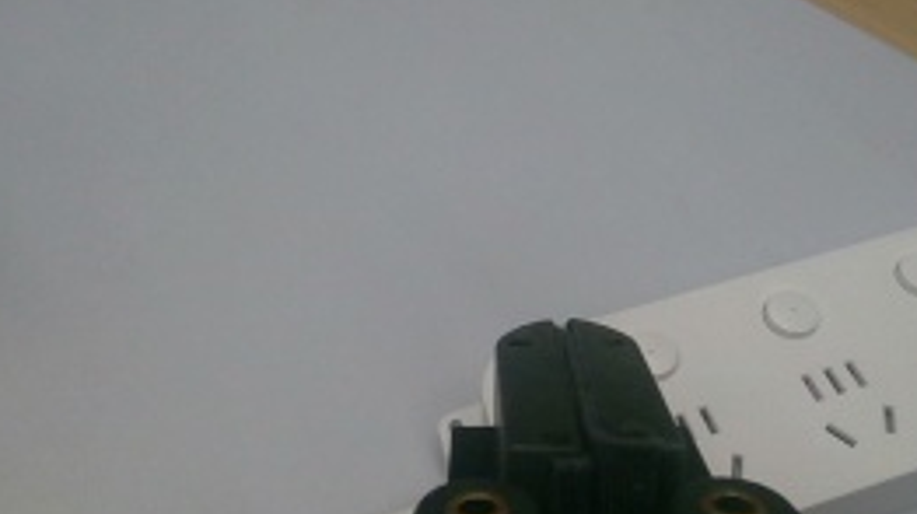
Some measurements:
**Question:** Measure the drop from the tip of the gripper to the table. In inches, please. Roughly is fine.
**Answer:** About 4 inches.

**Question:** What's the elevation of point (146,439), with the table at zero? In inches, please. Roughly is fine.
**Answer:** About 0 inches.

